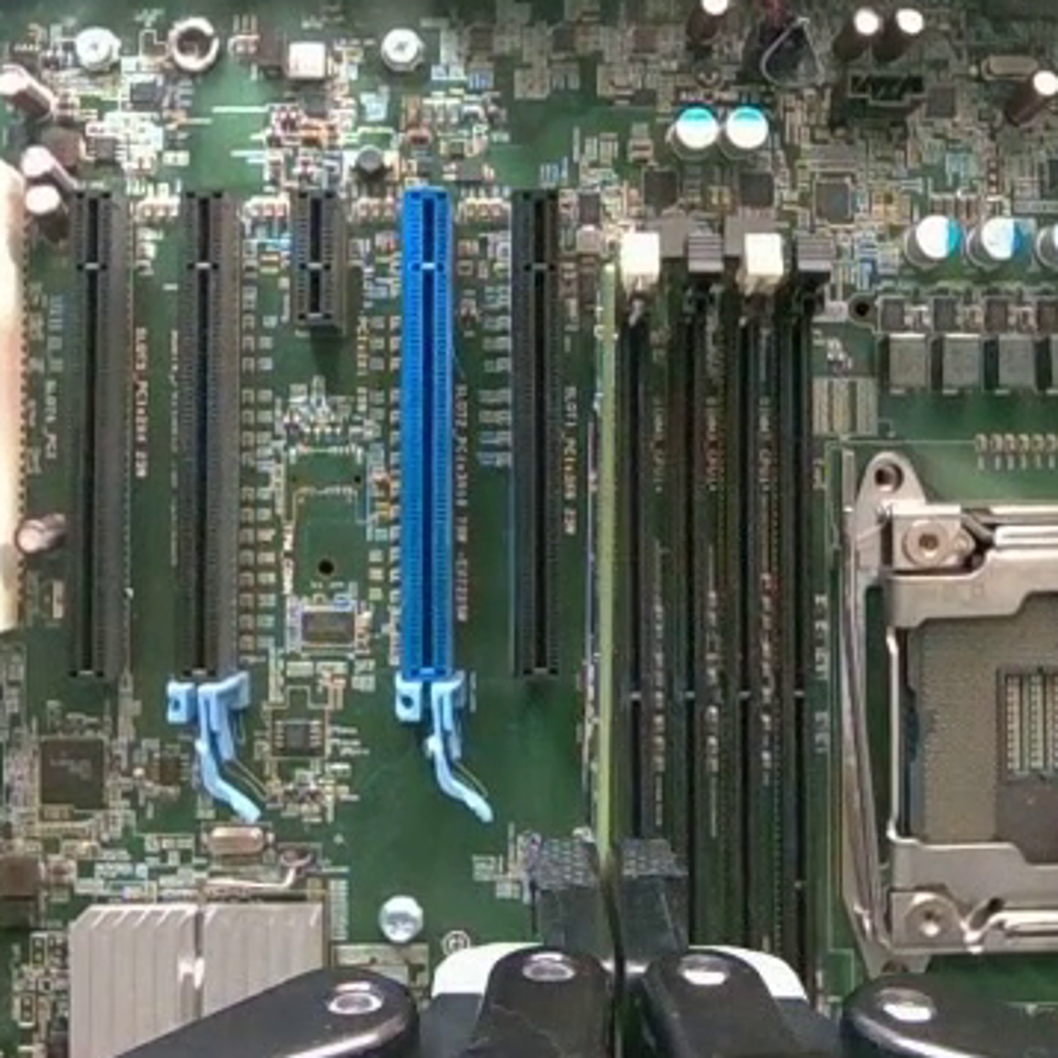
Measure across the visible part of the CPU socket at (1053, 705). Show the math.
True size ≈ 8.4 cm
Edge pixels: (1051, 948), (1056, 502)
Apparent size = √((1056 - 1051)² + (948 - 502)²) = 446 px
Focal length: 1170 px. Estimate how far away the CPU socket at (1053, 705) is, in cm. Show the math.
Depth = focal length · true size / apparent size = 1170 · 8.4 / 446 = 22.0 cm
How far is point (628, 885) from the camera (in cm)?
12.4
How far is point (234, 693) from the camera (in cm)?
21.3
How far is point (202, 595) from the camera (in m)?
0.213
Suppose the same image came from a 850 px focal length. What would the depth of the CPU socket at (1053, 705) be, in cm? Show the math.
Depth = focal length · true size / apparent size = 850 · 8.4 / 446 = 16.0 cm
